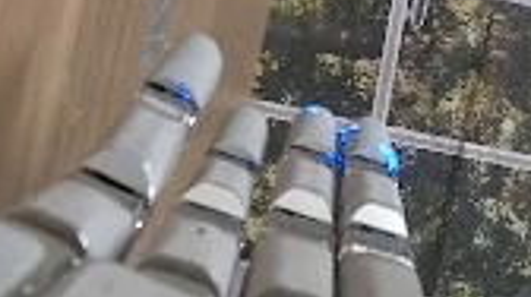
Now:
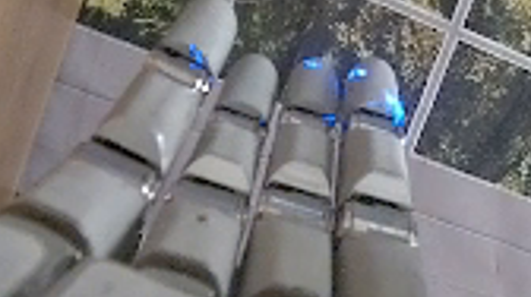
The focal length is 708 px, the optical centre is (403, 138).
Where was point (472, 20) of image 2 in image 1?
out of view
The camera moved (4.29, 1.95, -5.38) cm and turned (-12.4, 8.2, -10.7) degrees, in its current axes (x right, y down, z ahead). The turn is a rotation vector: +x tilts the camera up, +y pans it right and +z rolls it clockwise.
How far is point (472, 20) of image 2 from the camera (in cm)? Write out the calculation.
In image 1: out of view, so can't triangulate
Estimated depth ≈ 63.6 cm
